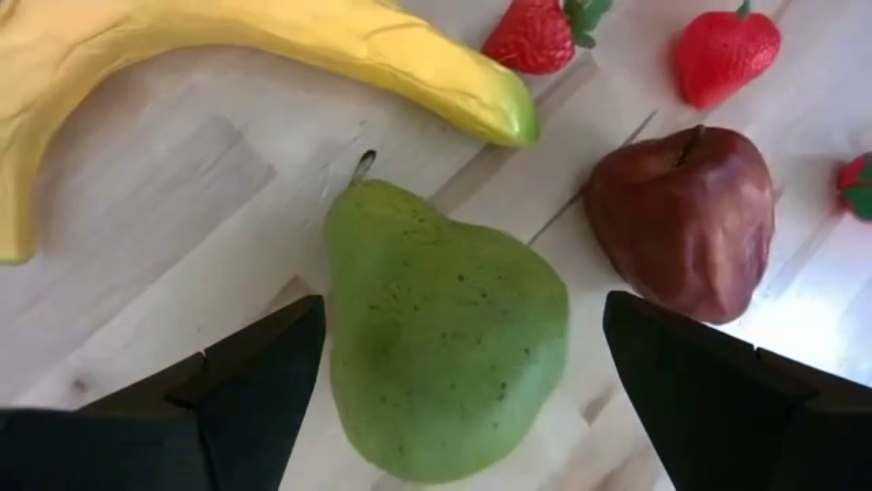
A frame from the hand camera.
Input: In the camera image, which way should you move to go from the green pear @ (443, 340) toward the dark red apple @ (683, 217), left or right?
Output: right
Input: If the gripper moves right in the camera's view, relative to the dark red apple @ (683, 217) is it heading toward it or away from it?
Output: toward it
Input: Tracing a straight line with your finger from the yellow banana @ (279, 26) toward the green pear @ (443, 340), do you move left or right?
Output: right
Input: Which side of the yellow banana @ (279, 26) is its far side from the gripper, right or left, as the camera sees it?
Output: left
